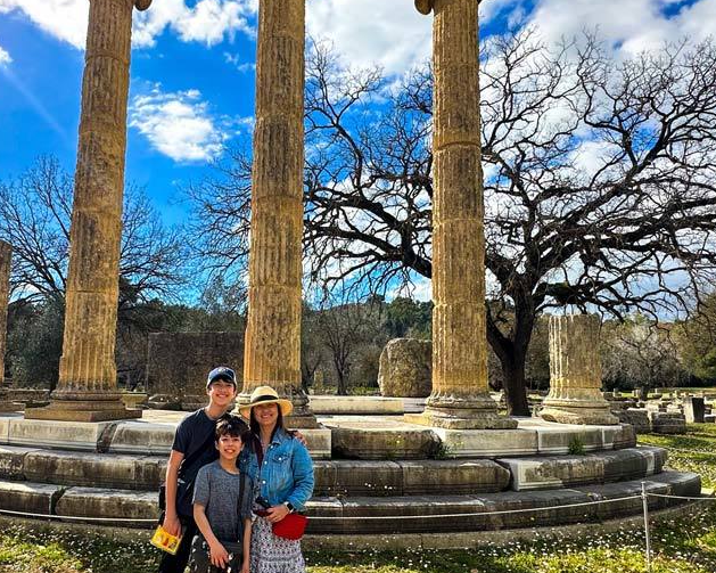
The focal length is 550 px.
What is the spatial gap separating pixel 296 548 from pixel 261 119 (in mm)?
6252

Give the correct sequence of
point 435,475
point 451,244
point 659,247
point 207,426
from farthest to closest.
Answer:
point 659,247, point 451,244, point 435,475, point 207,426

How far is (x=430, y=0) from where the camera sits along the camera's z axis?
9348 millimetres

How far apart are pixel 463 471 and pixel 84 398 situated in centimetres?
530

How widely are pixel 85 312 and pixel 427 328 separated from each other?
124 feet

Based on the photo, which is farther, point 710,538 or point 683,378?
point 683,378

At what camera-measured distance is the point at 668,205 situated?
13.7 meters

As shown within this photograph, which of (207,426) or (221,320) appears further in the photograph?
(221,320)

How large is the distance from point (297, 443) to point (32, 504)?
13.4 feet

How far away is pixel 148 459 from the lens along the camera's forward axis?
5.91m

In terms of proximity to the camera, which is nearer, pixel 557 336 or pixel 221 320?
pixel 557 336

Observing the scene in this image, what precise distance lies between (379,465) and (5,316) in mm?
7847

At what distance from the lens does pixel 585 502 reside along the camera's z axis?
20.8 feet

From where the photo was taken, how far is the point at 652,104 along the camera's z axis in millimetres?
14913

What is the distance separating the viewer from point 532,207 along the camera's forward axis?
50.0 ft

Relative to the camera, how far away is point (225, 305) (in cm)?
2861

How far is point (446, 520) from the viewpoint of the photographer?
563 centimetres

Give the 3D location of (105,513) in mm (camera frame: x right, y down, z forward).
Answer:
(-2625, 2350, 5203)

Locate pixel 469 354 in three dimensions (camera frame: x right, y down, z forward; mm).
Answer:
(1498, 990, 7966)

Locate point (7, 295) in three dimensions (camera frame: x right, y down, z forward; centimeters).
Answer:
(-668, 17, 952)

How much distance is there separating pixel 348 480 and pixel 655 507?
3.97 m

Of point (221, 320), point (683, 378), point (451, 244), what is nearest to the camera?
point (451, 244)

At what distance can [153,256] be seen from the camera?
24551 mm
